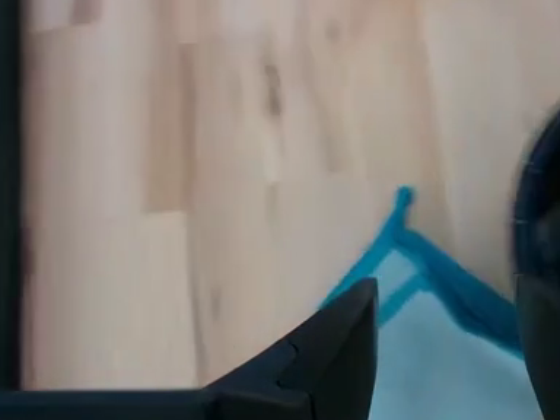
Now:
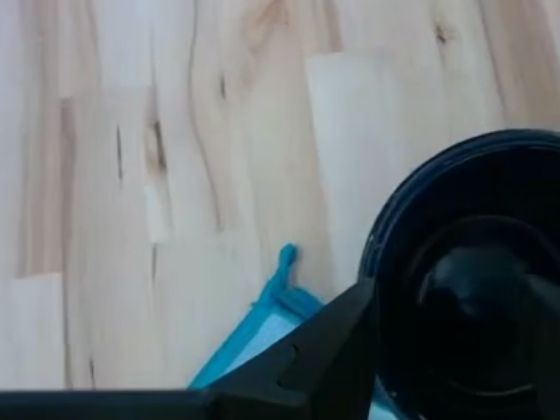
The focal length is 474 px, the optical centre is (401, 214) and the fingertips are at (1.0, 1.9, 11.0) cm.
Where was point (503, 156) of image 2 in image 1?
out of view
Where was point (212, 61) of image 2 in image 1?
[324, 6]
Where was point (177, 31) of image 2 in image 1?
out of view
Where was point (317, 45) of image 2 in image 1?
out of view
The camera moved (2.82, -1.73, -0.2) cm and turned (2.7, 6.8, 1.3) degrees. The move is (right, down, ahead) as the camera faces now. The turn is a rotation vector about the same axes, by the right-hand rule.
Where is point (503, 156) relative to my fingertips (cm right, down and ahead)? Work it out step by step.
In image 1: out of view, so can't triangulate
Estimated depth ≈ 14.2 cm
Right of the camera = (x - centre x) · depth / focal length = (503 - 401) · 14.2 / 474 = 3.1 cm
Down from the camera = (y - centre y) · depth / focal length = (156 - 214) · 14.2 / 474 = -1.7 cm
Offset = (right, down, depth) - fingertips = (3.1, -1.7, 14.2) - (1.0, 1.9, 11.0) = (2.1, -3.6, 3.2) cm
Between the fingers? no
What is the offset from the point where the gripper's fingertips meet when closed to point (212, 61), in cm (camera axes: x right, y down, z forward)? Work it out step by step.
In image 1: (324, 6)
Lens distortion: small
With the camera's turn undone = (324, 6) rotated by (-2.7, -6.8, -1.3) degrees = (262, 29)
Disparity in x = 262 - 212 = 50 px
Pixels from centre = 262 - 401 = -139 px
Depth = (focal length · move right - pixels from centre · move ahead) / disparity = (474 · 2.82 - (-139) · (-0.2)) / 50 = (1336.68 - 27.8) / 50 = 1308.88 / 50 = 26.2 cm
Right of the camera = (x - centre x) · depth / focal length = (212 - 401) · 26.2 / 474 = -10.4 cm
Down from the camera = (y - centre y) · depth / focal length = (61 - 214) · 26.2 / 474 = -8.5 cm
Offset = (right, down, depth) - fingertips = (-10.4, -8.5, 26.2) - (1.0, 1.9, 11.0) = (-11.4, -10.4, 15.2) cm
Between the fingers? no
